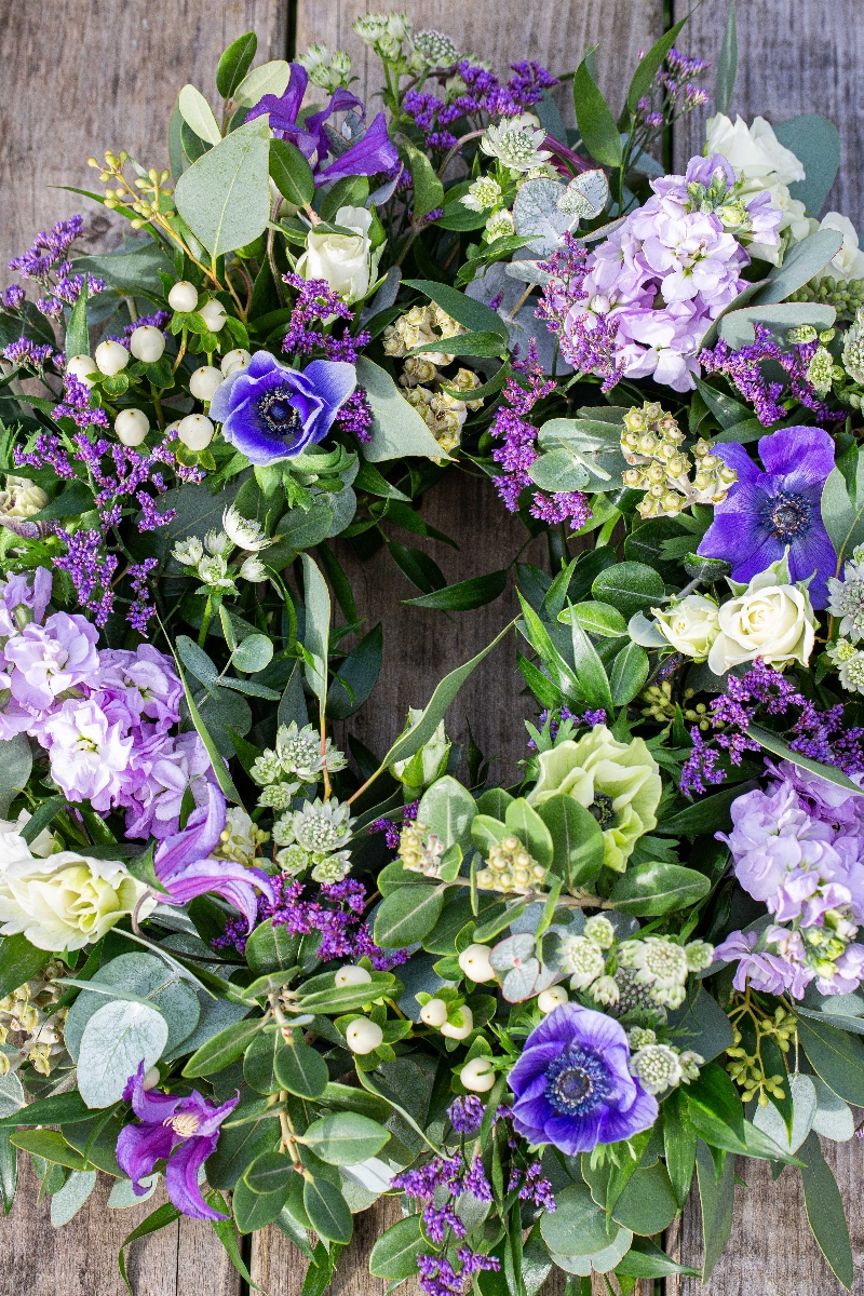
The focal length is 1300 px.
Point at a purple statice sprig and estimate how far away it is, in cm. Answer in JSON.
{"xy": [526, 446], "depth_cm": 49.0}
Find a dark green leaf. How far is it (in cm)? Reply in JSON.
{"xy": [462, 592], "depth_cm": 52.1}
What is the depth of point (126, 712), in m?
0.472
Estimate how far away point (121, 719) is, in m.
0.470
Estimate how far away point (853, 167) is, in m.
0.593
